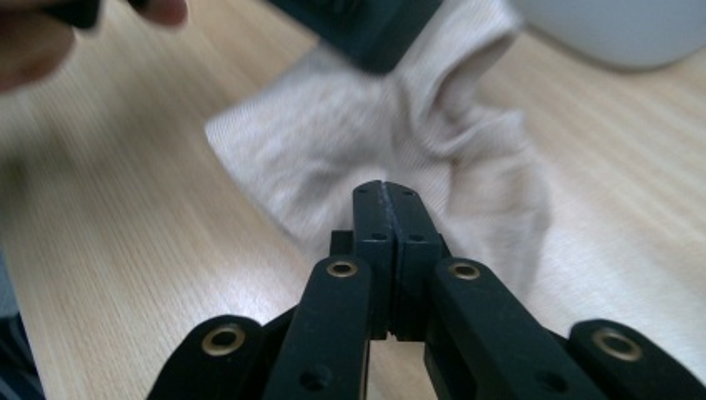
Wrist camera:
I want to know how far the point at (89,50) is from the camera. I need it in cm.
Looks like 19.0 cm.

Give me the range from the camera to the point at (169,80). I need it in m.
It's 0.173 m away.

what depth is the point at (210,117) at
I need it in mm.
160 mm.

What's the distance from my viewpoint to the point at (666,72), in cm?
Around 13.8 cm.

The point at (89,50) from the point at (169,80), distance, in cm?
Somewhere around 5.8 cm.

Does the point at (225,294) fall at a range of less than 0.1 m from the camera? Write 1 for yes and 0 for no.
0

